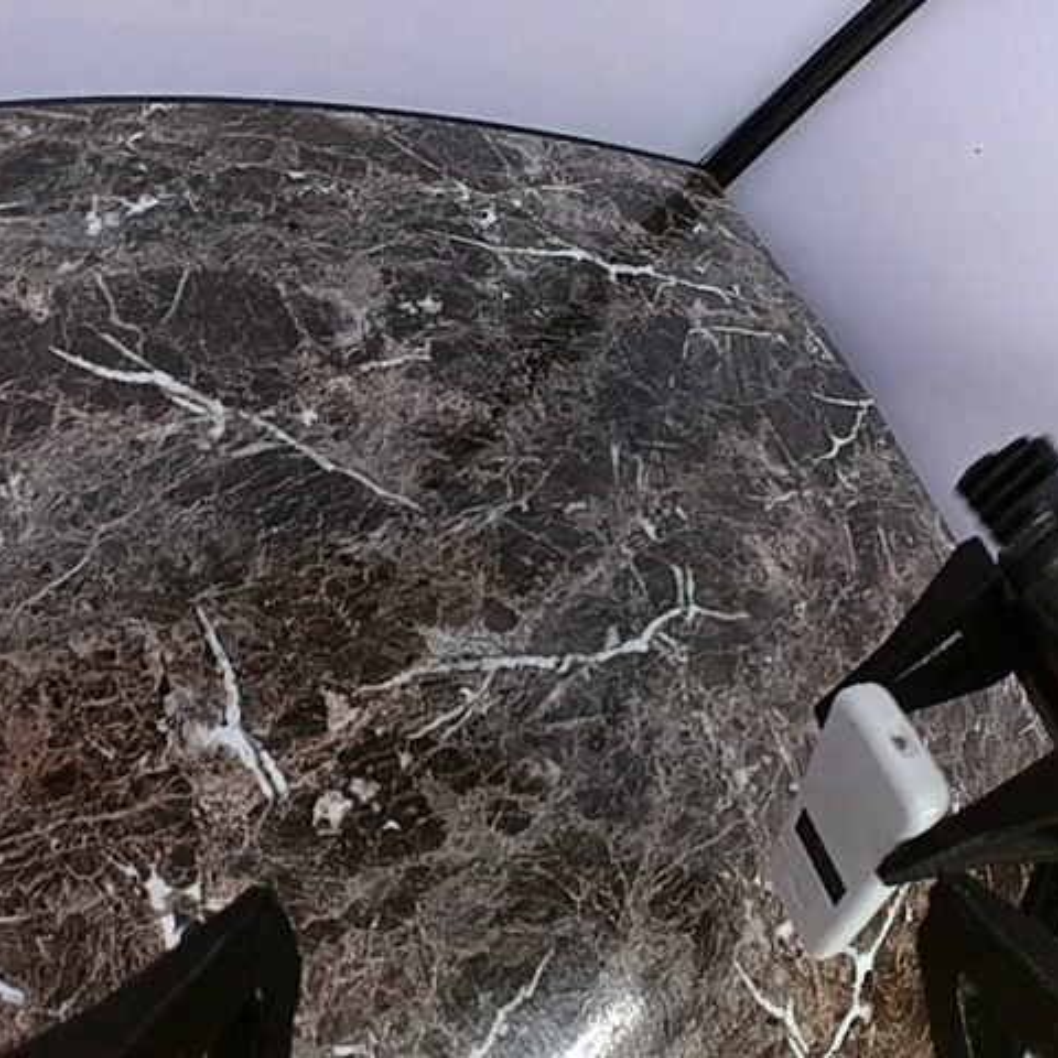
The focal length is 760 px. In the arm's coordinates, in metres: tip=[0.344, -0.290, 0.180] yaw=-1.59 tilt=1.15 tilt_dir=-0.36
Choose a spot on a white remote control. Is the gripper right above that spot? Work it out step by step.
White remote control: pixel (873, 792)
Going straight down, the gripper lands at: (296, 950)
Offset right in the image ≈ 0.126 m
Offset up in the image ≈ 0.045 m
Image right, in the arm's axes = (cos(yaw), sin(yaw)) = (cos(-1.59), sin(-1.59)) = (-0.019, -1.000)
Image up, in the arm's axes = (-sin(yaw), cos(yaw)) = (1.000, -0.019)
Move = offset right × image right + offset up × image up = 0.126 × (-0.019, -1.000) + 0.045 × (1.000, -0.019) = (0.043, -0.127) m
New position = tip + move = (0.344, -0.290) + (0.043, -0.127) = (0.387, -0.417) m
Length of the move = √(0.043² + (-0.127)²) = 0.134 m
Lined up (within 0.02 m)? 0.134 ≥ 0.02, so no
